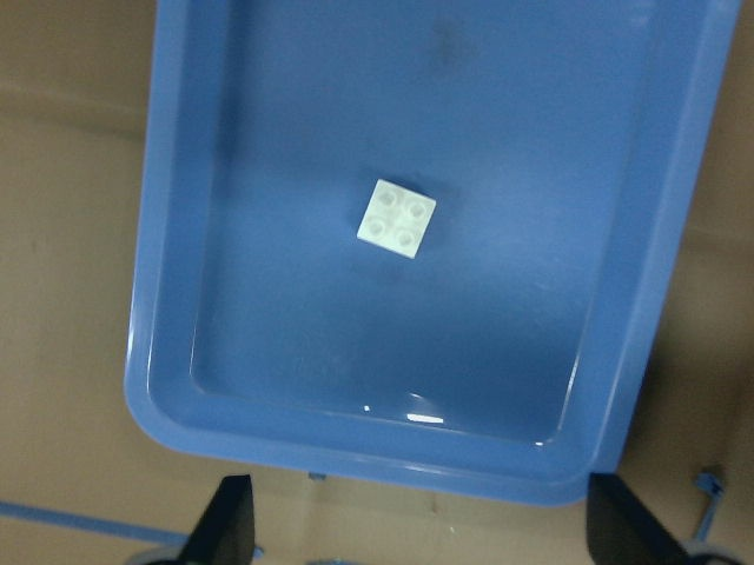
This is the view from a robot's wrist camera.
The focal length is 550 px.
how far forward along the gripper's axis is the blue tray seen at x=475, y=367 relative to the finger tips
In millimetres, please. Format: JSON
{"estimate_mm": 162}

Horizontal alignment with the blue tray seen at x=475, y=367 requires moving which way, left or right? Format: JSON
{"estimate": "right"}

